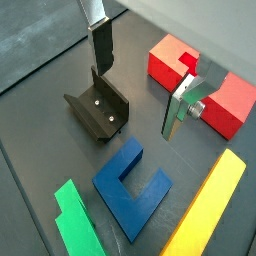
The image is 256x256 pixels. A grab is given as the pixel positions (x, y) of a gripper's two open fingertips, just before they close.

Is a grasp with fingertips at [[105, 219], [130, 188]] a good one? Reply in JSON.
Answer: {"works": true}

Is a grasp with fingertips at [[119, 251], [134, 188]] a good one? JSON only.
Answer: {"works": true}

